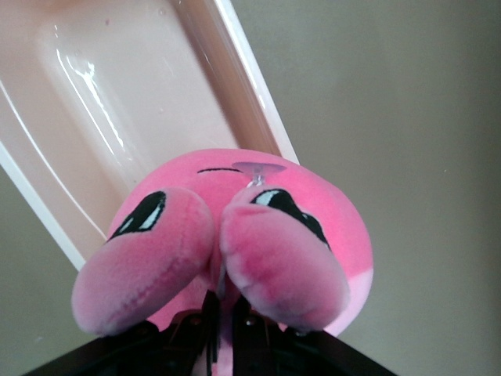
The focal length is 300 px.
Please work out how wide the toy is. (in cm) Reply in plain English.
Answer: Around 8.8 cm, I'd say.
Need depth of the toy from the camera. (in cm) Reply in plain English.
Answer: The toy sits about 10.6 cm away.
